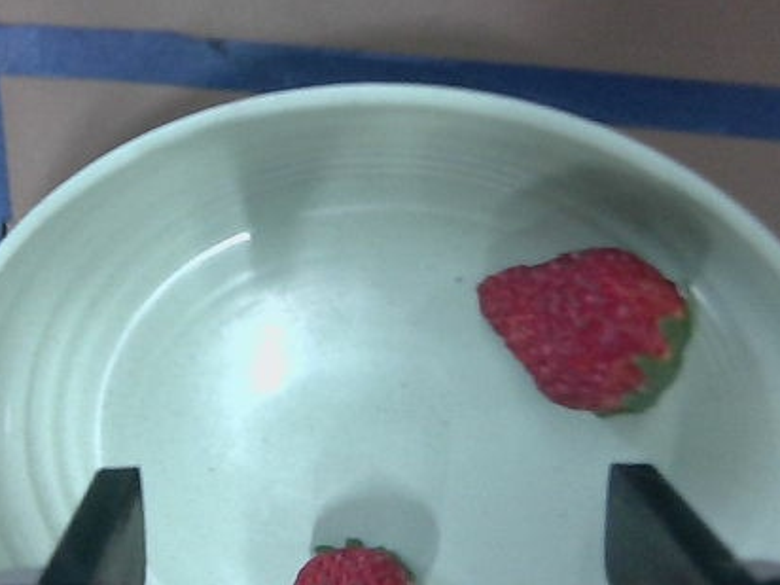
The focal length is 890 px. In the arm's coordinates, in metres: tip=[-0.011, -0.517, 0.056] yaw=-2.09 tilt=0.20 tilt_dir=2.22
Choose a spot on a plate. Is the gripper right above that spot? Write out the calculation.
Plate: pixel (233, 311)
Where the gripper would land: (379, 395)
Offset right in the image ≈ -0.031 m
Offset up in the image ≈ 0.020 m
Image right, in the arm's axes = (cos(yaw), sin(yaw)) = (cos(-2.09), sin(-2.09)) = (-0.496, -0.868)
Image up, in the arm's axes = (-sin(yaw), cos(yaw)) = (0.868, -0.496)
Move = offset right · image right + offset up · image up = -0.031 · (-0.496, -0.868) + 0.020 · (0.868, -0.496) = (0.033, 0.017) m
Target = tip + move = (-0.011, -0.517) + (0.033, 0.017) = (0.022, -0.500) m
Distance to move = √(0.033² + 0.017²) = 0.037 m
Lined up (within 0.02 m)? 0.037 ≥ 0.02, so no
